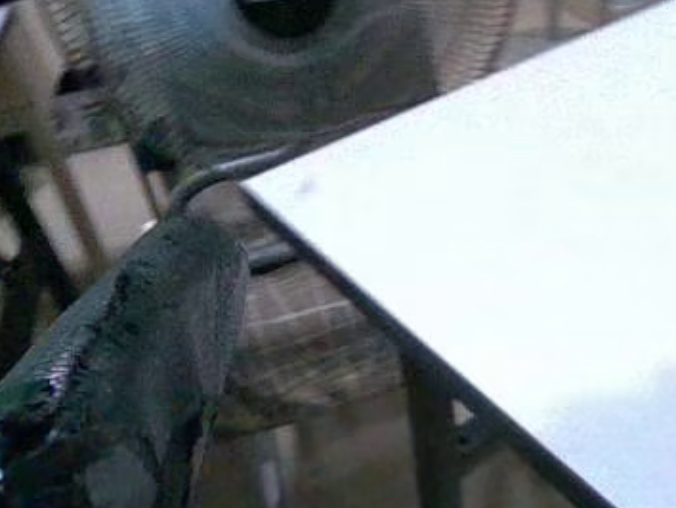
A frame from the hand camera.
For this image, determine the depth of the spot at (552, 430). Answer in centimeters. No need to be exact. 24
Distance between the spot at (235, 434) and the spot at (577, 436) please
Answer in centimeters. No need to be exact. 60
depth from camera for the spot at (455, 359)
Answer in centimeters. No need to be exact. 28
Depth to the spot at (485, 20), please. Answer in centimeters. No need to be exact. 72
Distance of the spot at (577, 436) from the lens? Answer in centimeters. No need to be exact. 24
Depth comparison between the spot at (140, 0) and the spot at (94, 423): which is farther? spot at (140, 0)
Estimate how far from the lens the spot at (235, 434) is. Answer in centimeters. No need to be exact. 80
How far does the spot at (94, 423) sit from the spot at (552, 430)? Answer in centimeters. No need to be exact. 20
